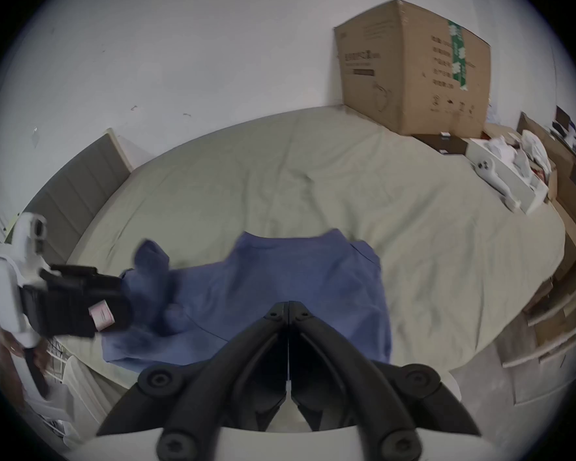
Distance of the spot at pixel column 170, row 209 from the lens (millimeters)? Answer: approximately 420 millimeters
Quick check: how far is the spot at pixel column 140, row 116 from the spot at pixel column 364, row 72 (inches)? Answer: approximately 50.6 inches
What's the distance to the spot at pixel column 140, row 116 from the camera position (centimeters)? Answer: approximately 77.3 centimeters
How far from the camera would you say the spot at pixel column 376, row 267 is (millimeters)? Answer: approximately 206 millimeters
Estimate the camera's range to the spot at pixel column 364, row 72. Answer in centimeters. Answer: approximately 55.9 centimeters
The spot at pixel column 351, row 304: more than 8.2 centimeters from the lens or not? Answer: yes
